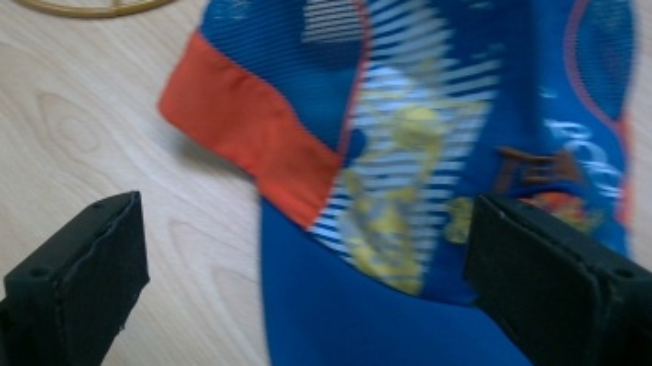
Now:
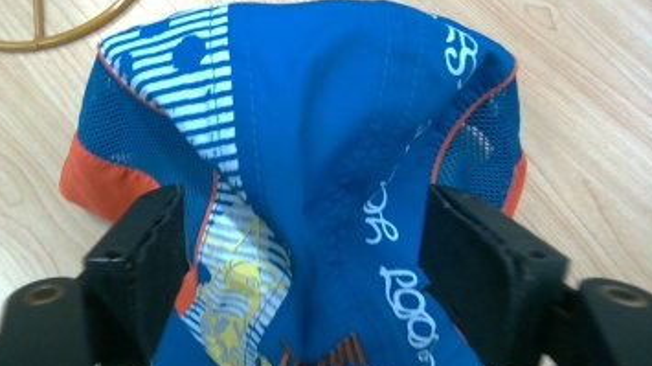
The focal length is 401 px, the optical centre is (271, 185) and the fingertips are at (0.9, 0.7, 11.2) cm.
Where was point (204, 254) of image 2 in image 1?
[362, 115]
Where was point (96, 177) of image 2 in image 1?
[210, 82]
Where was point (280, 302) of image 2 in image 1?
[480, 121]
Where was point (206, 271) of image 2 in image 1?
[362, 136]
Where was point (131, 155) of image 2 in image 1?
[252, 54]
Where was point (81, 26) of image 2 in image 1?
out of view
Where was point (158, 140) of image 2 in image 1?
[291, 30]
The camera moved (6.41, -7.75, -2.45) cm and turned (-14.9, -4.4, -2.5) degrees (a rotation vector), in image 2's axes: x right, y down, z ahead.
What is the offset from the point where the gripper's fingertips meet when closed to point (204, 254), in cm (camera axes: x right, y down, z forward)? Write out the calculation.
Match in image 1: (362, 115)
Lens distortion: small
Corrected for the turn = (362, 115) rotated by (14.9, 4.4, 2.5) degrees = (410, 2)
Disparity in y = 2 - 254 = -252 px
Pixels from centre = 2 - 185 = -183 px
Depth = (focal length · move down - pixels from centre · move ahead) / disparity = (401 · (-7.75) - (-183) · (-2.45)) / (-252) = (-3107.75 - 448.35) / (-252) = -3556.1 / (-252) = 14.1 cm
Right of the camera = (x - centre x) · depth / focal length = (204 - 271) · 14.1 / 401 = -2.4 cm
Down from the camera = (y - centre y) · depth / focal length = (254 - 185) · 14.1 / 401 = 2.4 cm
Offset = (right, down, depth) - fingertips = (-2.4, 2.4, 14.1) - (0.9, 0.7, 11.2) = (-3.3, 1.7, 2.9) cm
Is that point where the fingertips would close? no
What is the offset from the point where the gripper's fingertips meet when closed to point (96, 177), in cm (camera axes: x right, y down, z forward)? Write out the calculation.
Match in image 1: (210, 82)
Lens distortion: small
Corrected for the turn = (210, 82) rotated by (14.9, 4.4, 2.5) degrees = (244, -41)
Disparity in y = -41 - 177 = -218 px
Pixels from centre = -41 - 185 = -226 px
Depth = (focal length · move down - pixels from centre · move ahead) / disparity = (401 · (-7.75) - (-226) · (-2.45)) / (-218) = (-3107.75 - 553.7) / (-218) = -3661.45 / (-218) = 16.8 cm
Right of the camera = (x - centre x) · depth / focal length = (96 - 271) · 16.8 / 401 = -7.3 cm
Down from the camera = (y - centre y) · depth / focal length = (177 - 185) · 16.8 / 401 = -0.3 cm
Offset = (right, down, depth) - fingertips = (-7.3, -0.3, 16.8) - (0.9, 0.7, 11.2) = (-8.2, -1.0, 5.6) cm
Is that point where the fingertips would close? no
